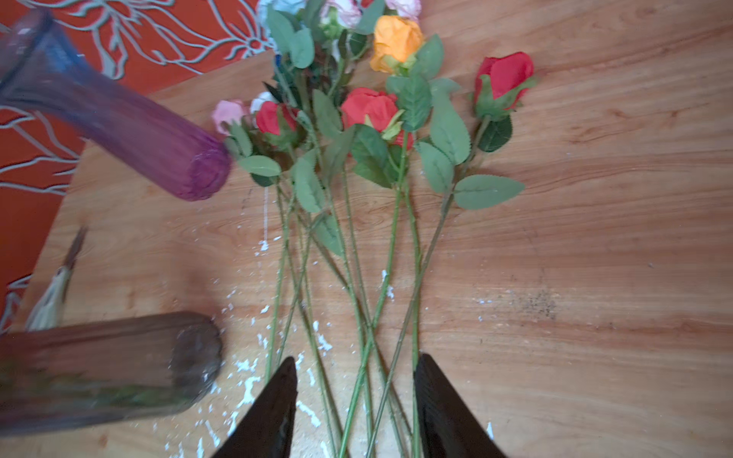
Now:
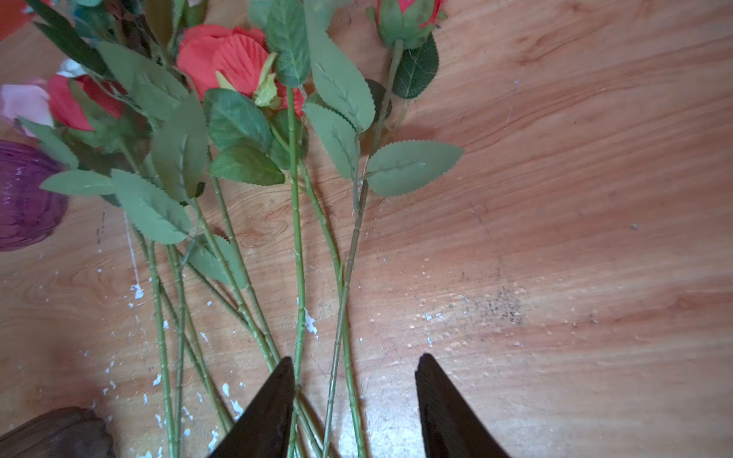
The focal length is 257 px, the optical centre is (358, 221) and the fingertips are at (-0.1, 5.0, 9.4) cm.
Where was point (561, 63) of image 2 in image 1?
[603, 147]
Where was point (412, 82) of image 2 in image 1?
[492, 142]
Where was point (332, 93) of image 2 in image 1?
[441, 138]
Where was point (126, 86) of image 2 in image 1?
[316, 114]
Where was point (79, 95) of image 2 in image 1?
[278, 114]
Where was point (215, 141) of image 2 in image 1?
[353, 154]
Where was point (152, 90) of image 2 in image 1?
[325, 119]
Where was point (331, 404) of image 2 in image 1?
[398, 351]
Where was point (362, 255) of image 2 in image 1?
[437, 249]
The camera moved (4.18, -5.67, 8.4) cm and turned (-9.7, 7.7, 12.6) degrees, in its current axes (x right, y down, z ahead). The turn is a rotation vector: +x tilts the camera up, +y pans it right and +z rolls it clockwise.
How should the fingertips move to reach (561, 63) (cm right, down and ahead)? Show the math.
Same point in image 1: (603, 147)
Lens distortion: small
With the camera's turn undone = (603, 147) rotated by (9.7, -7.7, -12.6) degrees = (535, 60)
Disparity in x = 535 − 561 = -26 px
Pixels from centre = 535 − 358 = 177 px
Depth = (focal length × move right − pixels from centre × move ahead) / disparity = (257 × 4.18 − 177 × 8.4) / (-26) = (1074.26 − 1486.8) / (-26) = -412.54 / (-26) = 15.9 cm
Right of the camera ≈ 12.7 cm
Down from the camera ≈ -9.1 cm
Offset = (right, down, depth) − fingertips = (12.7, -9.1, 15.9) − (-0.1, 5.0, 9.4) = (12.8, -14.1, 6.5) cm
Between the fingers? no
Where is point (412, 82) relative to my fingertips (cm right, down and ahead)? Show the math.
Same point in image 1: (492, 142)
Lens distortion: small
With the camera's turn undone = (492, 142) rotated by (9.7, -7.7, -12.6) degrees = (434, 73)
Disparity in x = 434 − 412 = 22 px
Pixels from centre = 434 − 358 = 76 px
Depth = (focal length × move right − pixels from centre × move ahead) / disparity = (257 × 4.18 − 76 × 8.4) / 22 = (1074.26 − 638.4) / 22 = 435.86 / 22 = 19.8 cm
Right of the camera ≈ 4.2 cm
Down from the camera ≈ -10.1 cm
Offset = (right, down, depth) − fingertips = (4.2, -10.1, 19.8) − (-0.1, 5.0, 9.4) = (4.3, -15.1, 10.4) cm
Between the fingers? no
